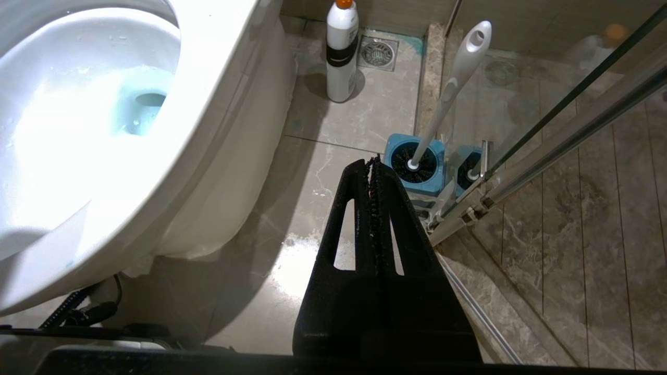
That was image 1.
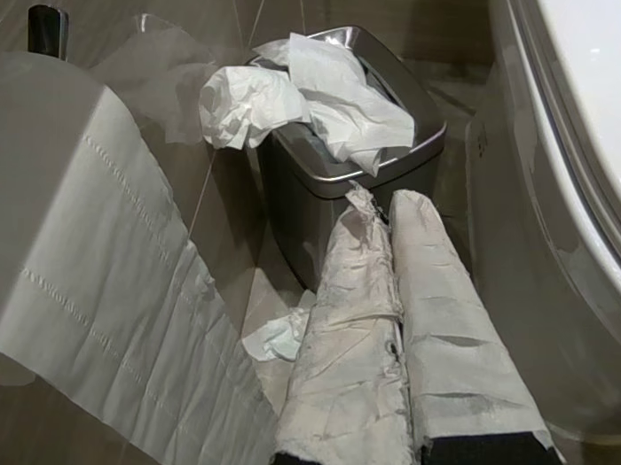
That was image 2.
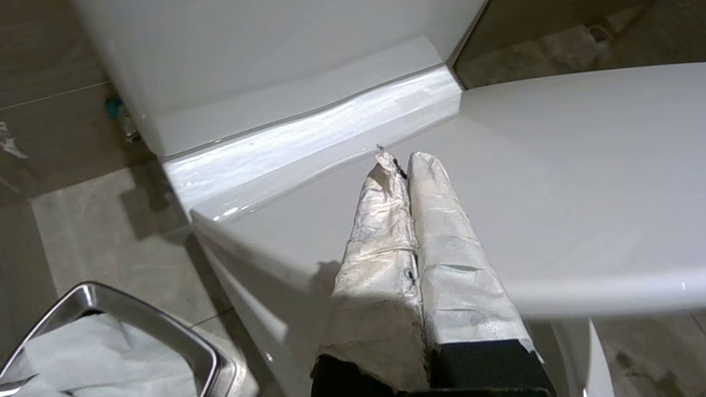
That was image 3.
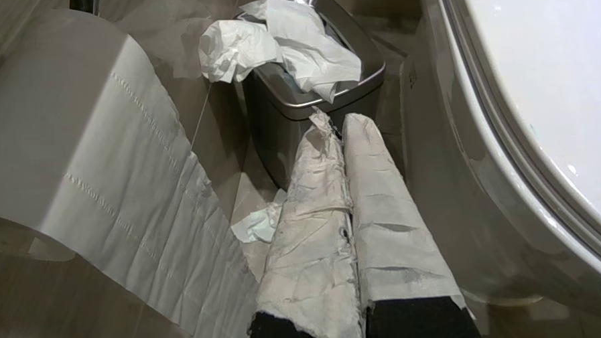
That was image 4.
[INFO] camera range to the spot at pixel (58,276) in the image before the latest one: 34 in.
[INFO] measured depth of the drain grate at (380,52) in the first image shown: 34 in.
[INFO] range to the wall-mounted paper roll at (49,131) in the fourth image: 7 in.
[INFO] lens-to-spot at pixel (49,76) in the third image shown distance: 26 in.
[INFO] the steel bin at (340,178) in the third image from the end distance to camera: 23 in.
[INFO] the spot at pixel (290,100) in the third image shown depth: 20 in.
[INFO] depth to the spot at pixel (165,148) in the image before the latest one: 19 in.
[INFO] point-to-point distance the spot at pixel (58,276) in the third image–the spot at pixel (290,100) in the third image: 26 in.
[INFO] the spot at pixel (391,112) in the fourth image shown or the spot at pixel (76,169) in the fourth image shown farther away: The spot at pixel (391,112) in the fourth image shown.
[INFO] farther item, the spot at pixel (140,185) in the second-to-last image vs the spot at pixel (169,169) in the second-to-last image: The spot at pixel (140,185) in the second-to-last image.
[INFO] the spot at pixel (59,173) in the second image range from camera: 8 in.
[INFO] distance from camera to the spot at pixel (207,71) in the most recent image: 23 in.
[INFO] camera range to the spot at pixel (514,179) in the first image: 13 in.
